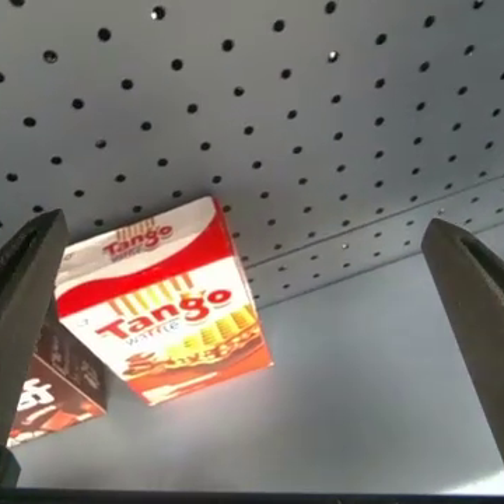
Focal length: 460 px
Can the hand, opened 200 mm, get around the orange wafer box at pixel (154, 296)?

Yes.

What is the true 3D distance from the orange wafer box at pixel (154, 296) to the brown cookie box at pixel (63, 392) in millimetres? A rough figure will do.

121 mm.

If I'm looking through this camera, how far away is the brown cookie box at pixel (63, 392) in millimetres? A rough figure will do.

313 mm.

In this picture, how far from the camera is the orange wafer box at pixel (154, 296) in millimetres? A rough figure will do.

246 mm.

